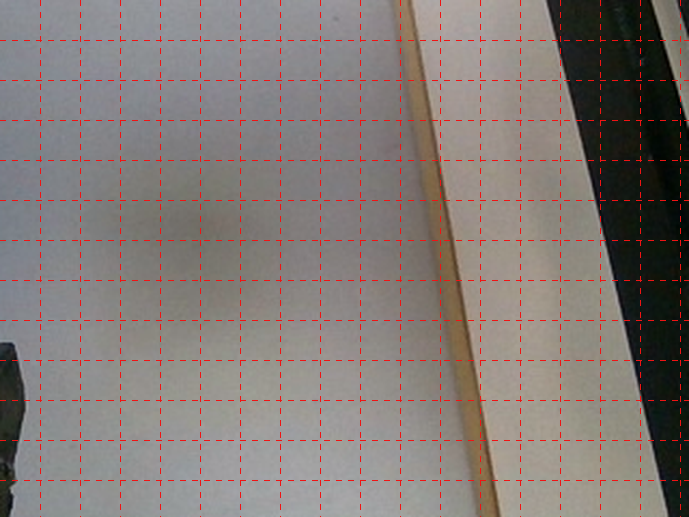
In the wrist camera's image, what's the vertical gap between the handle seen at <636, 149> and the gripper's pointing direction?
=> Up: 2.3 cm.
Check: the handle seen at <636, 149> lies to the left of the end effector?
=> No.
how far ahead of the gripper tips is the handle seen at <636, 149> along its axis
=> About 1.3 cm.
